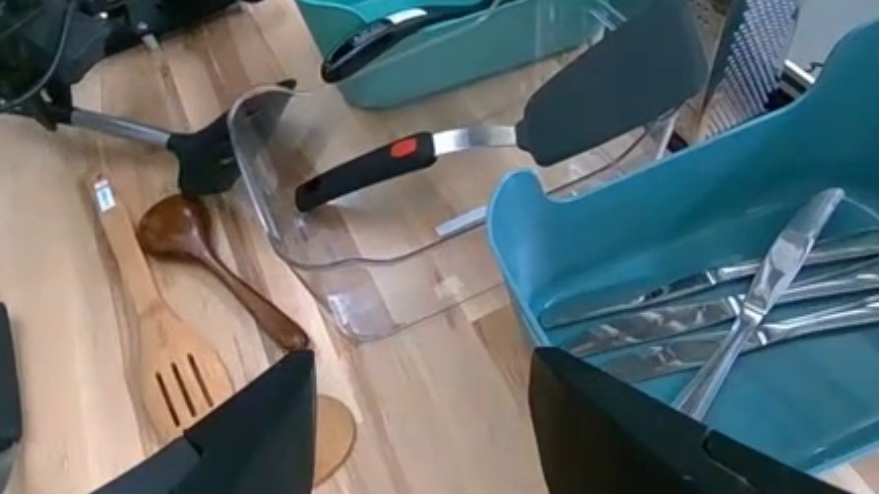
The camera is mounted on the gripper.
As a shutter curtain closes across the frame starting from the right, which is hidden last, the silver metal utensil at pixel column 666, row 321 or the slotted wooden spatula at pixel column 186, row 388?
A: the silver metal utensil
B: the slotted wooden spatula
B
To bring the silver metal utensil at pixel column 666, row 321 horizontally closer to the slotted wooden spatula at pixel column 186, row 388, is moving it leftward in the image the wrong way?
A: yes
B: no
B
